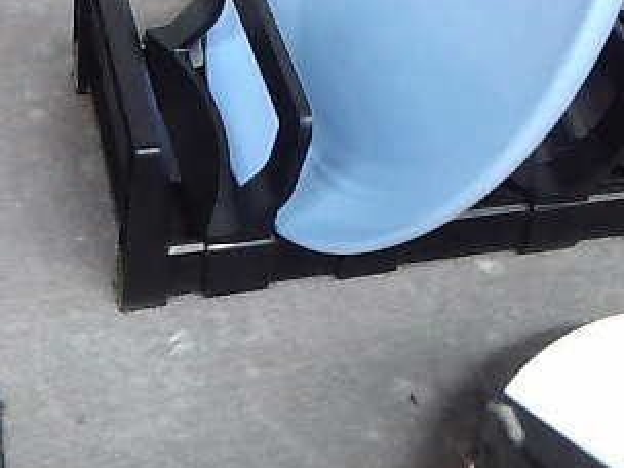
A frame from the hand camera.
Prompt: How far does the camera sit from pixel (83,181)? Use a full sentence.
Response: Pixel (83,181) is at a depth of 353 mm.

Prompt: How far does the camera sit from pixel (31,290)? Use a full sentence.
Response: Pixel (31,290) is at a depth of 319 mm.

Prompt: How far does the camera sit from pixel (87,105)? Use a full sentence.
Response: Pixel (87,105) is at a depth of 378 mm.

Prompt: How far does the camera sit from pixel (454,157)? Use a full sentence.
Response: Pixel (454,157) is at a depth of 276 mm.

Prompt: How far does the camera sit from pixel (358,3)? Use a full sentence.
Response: Pixel (358,3) is at a depth of 339 mm.

